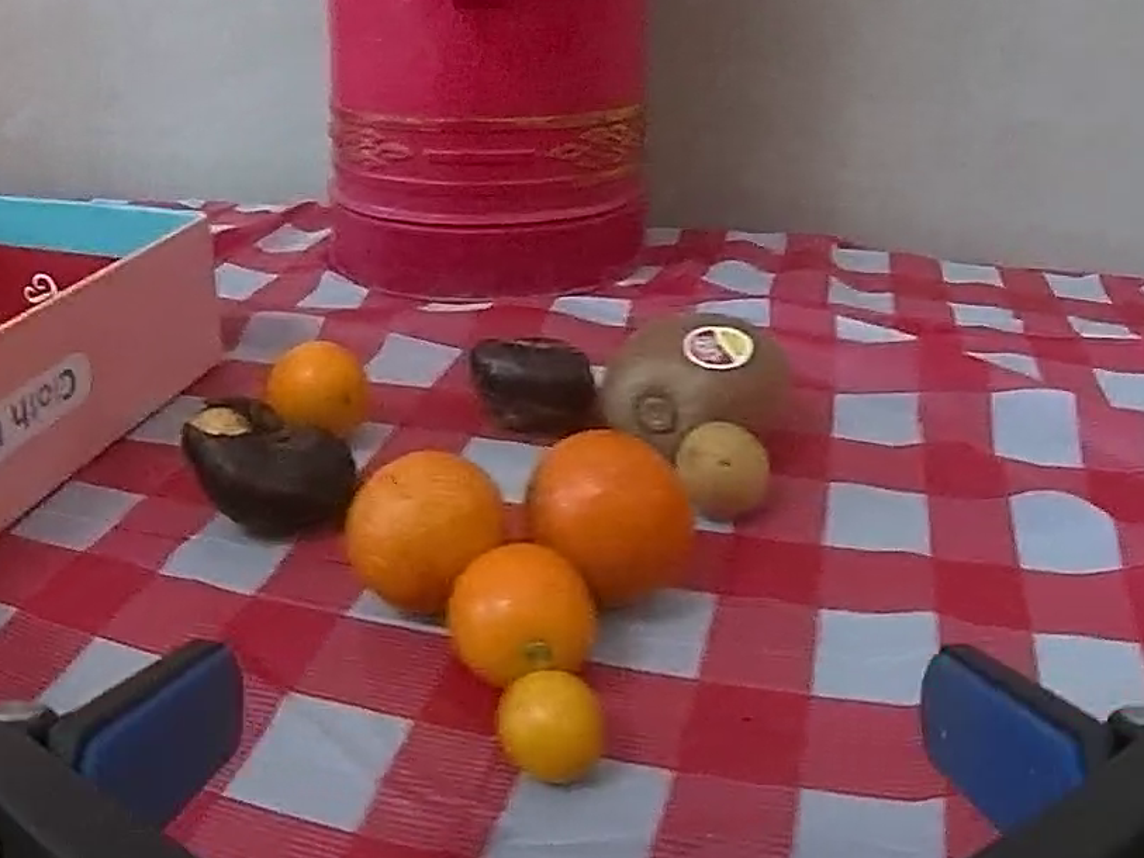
In the image, is the small yellow fruit at pixel (553, 725) up or down from the small tan fruit at pixel (722, 470)?

Down.

Image-space vertical direction of the kiwi at pixel (698, 372) relative to the small yellow fruit at pixel (553, 725): up or down?

Up.

With respect to the kiwi at pixel (698, 372), where is the small yellow fruit at pixel (553, 725) in depth from the camera: farther or closer?

Closer.

Is the small yellow fruit at pixel (553, 725) over 1 centimetre across? Write 1 for yes and 0 for no.

1

